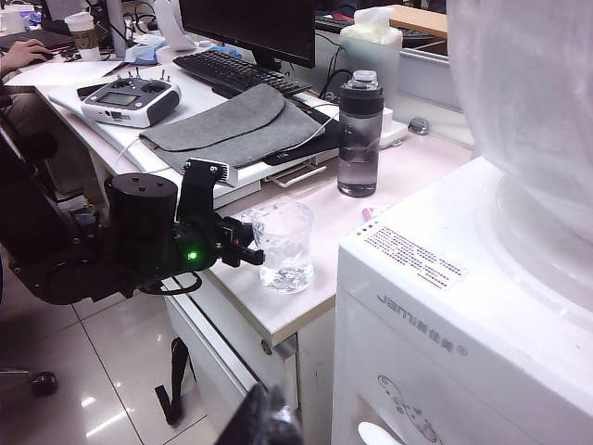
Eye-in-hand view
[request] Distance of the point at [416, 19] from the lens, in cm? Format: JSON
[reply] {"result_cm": 121}
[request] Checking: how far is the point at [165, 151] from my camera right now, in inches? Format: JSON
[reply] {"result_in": 29}
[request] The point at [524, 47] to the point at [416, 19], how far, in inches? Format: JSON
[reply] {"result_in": 45}
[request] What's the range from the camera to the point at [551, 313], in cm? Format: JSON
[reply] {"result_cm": 25}
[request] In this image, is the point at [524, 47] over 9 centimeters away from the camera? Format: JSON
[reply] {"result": true}
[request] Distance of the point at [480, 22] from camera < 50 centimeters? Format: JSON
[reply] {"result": true}
